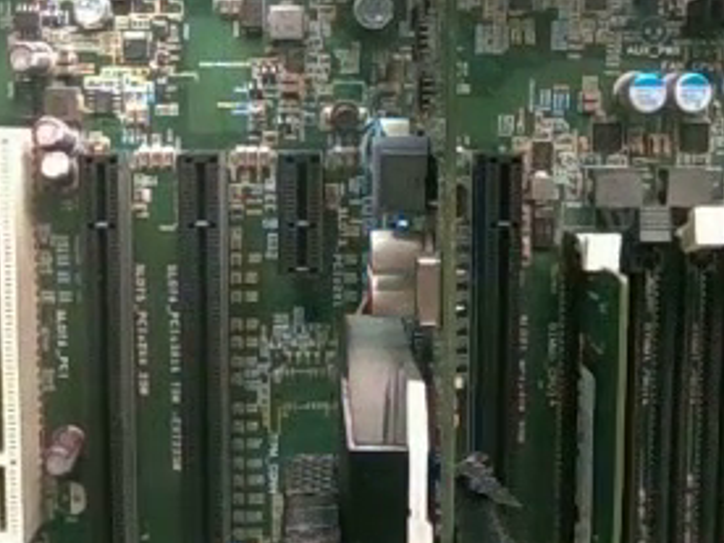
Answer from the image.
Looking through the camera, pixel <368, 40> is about twenty-one centimetres away.
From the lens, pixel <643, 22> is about twenty-one centimetres away.
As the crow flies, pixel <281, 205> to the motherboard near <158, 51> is four centimetres.
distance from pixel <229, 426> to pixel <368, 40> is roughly nine centimetres
